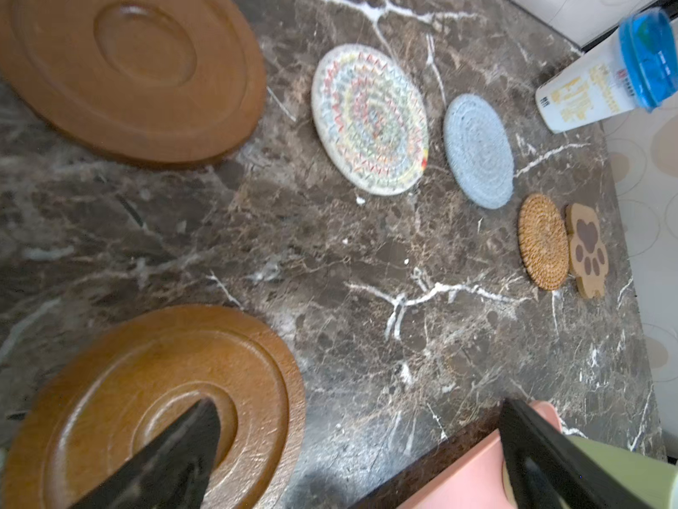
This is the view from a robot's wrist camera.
point x=434, y=348 or point x=652, y=222 in front: Point x=434, y=348.
Euclidean distance point x=107, y=48 to point x=434, y=348: 253 millimetres.
distance from camera to point x=92, y=331: 130 millimetres.
point x=251, y=412 range from camera: 146 millimetres.
point x=107, y=48 camera depth: 139 millimetres.
point x=646, y=271 depth: 488 millimetres.
point x=651, y=243 distance from lens: 477 millimetres.
